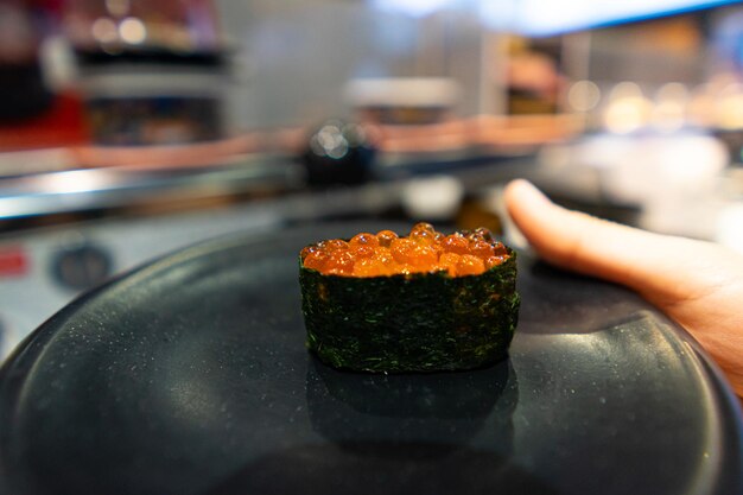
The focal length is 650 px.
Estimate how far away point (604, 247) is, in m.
0.171
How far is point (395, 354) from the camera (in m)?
0.146
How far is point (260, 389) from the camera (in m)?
0.137
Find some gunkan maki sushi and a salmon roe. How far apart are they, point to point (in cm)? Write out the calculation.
Gunkan maki sushi: at (408, 299), depth: about 14.7 cm
Salmon roe: at (407, 253), depth: about 15.2 cm
Offset in the image plane: about 1.0 cm
Depth offset = 15.2 - 14.7 = 0.5 cm
Distance = sqrt(offset in the image plane^2 + depth offset^2) = sqrt(1.0^2 + 0.5^2) = 1.1 cm
